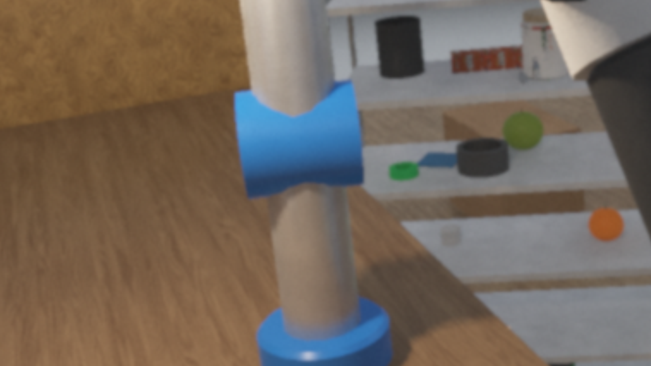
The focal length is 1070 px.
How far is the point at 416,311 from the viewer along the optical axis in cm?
89.2

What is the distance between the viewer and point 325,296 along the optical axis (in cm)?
78.0

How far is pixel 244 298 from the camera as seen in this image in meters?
0.958

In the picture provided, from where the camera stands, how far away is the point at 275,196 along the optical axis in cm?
76.3

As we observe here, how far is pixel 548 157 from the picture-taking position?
2.085 metres

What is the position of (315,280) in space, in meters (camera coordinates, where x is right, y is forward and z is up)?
(-0.007, 0.775, -0.070)

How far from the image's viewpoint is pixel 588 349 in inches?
81.66

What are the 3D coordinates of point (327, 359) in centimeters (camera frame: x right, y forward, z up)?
(0.2, 77.2, -12.5)

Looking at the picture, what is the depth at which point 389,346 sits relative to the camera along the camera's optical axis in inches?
31.83

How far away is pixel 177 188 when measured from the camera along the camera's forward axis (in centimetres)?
126.4

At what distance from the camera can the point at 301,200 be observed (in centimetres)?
75.5

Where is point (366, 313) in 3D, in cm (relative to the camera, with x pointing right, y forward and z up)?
(3.2, 82.2, -9.9)
